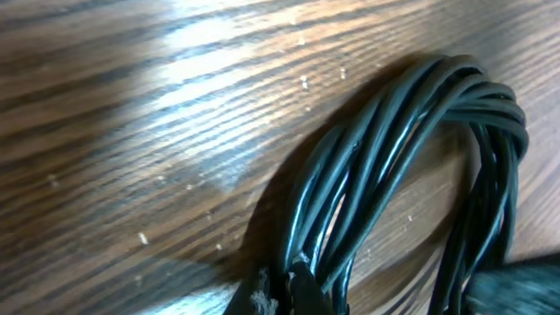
**Question:** Need depth of the spot at (132,68) from the camera. Give it in cm. A rough figure will do. Say it as you would aloud.
**Answer:** seven centimetres

**Question:** Estimate the camera's range to the spot at (387,210). Give it in cm. A rough figure will do. Say it as you would aloud.
**Answer:** thirteen centimetres

**Question:** Looking at this photo, what's the depth of the spot at (196,281)? Give it in cm. A rough figure will do. Say it as you would aloud.
**Answer:** nine centimetres

**Question:** which one closer to camera, the spot at (195,23) or the spot at (351,27)?
**Answer:** the spot at (195,23)

**Question:** Depth estimate for the spot at (178,237), please. Give it in cm. A rough figure will do. Say it as you would aloud.
**Answer:** nine centimetres

